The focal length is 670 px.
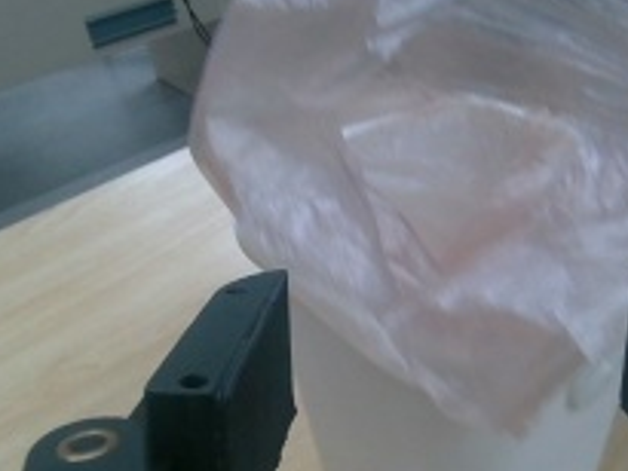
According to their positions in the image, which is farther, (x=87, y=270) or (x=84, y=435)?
(x=87, y=270)

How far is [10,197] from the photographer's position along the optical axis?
1.79 m

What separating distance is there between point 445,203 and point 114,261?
1.144 feet

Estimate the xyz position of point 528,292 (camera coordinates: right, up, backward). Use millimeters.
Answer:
(53, -14, -158)

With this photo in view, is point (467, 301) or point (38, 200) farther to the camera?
point (38, 200)

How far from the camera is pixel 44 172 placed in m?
1.88

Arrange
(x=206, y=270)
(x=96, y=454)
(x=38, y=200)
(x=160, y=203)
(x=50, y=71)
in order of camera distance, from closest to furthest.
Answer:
(x=96, y=454) → (x=206, y=270) → (x=160, y=203) → (x=50, y=71) → (x=38, y=200)

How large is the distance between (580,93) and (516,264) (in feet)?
0.18

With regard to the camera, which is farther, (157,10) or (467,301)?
(157,10)

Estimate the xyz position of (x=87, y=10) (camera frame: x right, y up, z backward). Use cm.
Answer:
(-49.4, 49.5, -156.3)

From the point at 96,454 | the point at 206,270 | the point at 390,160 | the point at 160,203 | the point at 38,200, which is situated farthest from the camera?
the point at 38,200

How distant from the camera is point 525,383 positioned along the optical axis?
0.516ft

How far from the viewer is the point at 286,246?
18.0 cm

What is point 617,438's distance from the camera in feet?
0.99

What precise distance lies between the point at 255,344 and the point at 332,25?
0.13m

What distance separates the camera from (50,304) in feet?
1.46

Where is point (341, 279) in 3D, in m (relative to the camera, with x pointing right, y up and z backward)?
(0.008, -0.012, -0.171)

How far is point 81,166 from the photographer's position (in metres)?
1.88

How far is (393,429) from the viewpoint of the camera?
0.21 meters

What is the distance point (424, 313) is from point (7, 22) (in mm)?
1548

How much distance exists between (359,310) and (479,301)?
0.099ft

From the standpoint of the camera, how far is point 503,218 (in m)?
0.17

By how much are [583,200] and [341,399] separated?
0.11 metres
